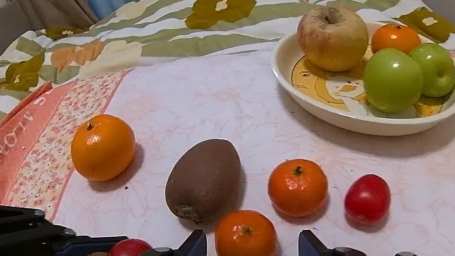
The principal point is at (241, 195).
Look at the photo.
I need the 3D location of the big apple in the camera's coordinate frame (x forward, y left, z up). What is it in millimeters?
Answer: (241, -77, 120)
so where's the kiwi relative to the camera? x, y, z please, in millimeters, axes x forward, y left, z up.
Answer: (180, 29, -8)
